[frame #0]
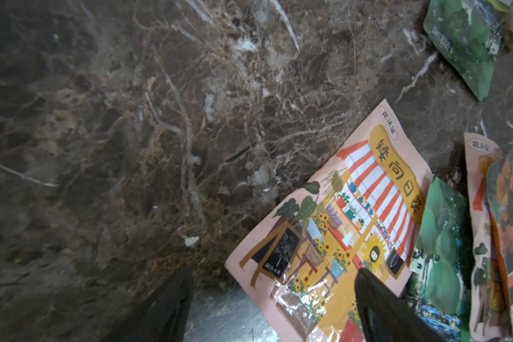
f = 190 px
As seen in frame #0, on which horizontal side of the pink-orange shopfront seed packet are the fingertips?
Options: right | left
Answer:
left
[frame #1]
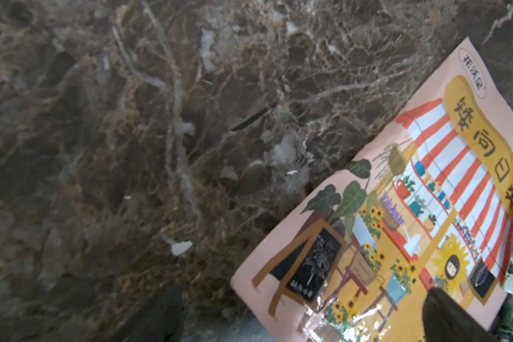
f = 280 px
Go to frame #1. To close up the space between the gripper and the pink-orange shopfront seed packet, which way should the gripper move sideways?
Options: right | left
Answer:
right
